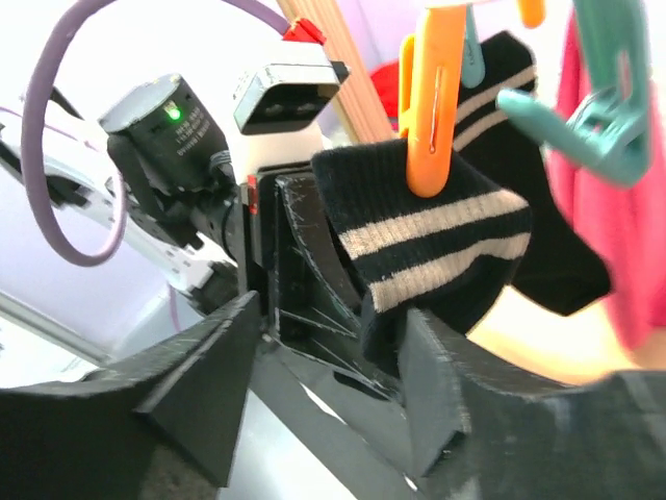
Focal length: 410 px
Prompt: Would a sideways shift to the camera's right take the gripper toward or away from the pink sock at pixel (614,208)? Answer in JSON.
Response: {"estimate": "toward"}

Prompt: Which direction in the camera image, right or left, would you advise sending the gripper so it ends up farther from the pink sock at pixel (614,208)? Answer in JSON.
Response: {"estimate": "left"}

